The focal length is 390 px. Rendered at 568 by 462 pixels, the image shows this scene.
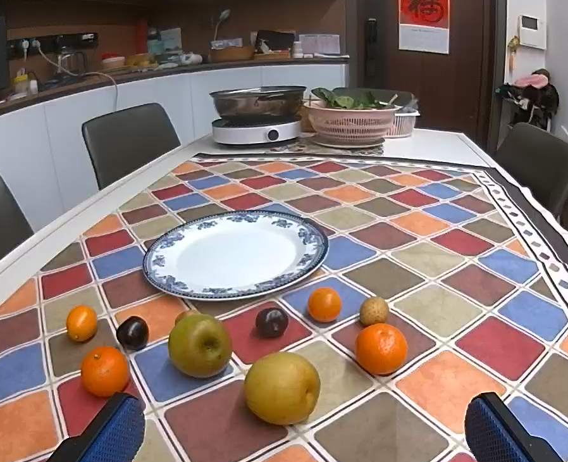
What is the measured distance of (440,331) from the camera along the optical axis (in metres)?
0.315

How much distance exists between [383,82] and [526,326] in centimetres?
231.9

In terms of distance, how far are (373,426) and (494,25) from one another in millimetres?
2529

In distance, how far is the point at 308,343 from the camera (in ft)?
1.028

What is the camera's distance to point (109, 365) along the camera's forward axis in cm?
25.7

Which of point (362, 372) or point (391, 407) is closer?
point (391, 407)

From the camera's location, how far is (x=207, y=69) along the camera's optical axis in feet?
6.832

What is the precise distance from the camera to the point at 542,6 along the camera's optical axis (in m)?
1.713

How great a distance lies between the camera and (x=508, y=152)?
34.76 inches

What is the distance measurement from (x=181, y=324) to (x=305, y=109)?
782 mm

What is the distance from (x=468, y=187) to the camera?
2.241 feet

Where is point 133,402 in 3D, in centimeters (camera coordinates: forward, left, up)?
(10.0, 4.5, -4.8)

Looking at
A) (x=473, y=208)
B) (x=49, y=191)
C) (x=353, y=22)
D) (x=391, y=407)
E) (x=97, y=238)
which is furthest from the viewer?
(x=353, y=22)

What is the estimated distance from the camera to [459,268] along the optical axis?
0.415 m

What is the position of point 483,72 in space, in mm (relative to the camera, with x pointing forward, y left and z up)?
(2135, -1251, 1061)

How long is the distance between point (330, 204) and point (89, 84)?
3.960ft

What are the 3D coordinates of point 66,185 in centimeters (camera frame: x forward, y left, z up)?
(123.7, 77.4, 18.3)

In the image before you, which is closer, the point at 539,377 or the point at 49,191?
the point at 539,377

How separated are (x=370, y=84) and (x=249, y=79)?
2.627 ft

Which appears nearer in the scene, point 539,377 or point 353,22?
point 539,377

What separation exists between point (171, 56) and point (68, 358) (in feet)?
7.645

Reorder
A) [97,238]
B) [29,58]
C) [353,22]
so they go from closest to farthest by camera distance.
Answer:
[97,238] < [29,58] < [353,22]

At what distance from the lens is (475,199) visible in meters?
0.623
